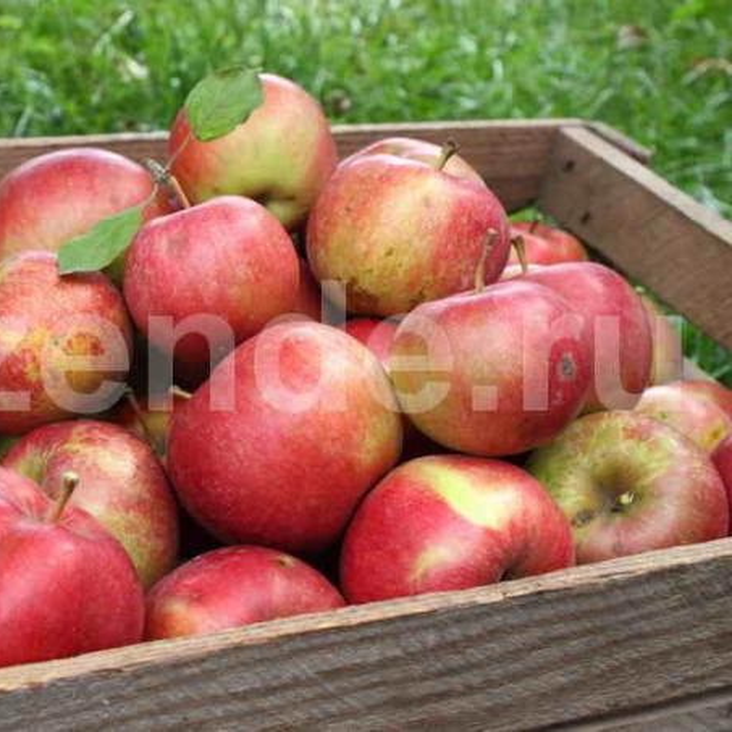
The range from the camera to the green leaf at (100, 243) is 0.703 meters.
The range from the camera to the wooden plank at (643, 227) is 0.889 meters.
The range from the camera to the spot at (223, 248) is 0.688 meters.
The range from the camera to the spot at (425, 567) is 0.620 meters.
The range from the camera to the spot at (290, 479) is 0.643 meters.
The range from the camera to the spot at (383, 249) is 0.712 meters.
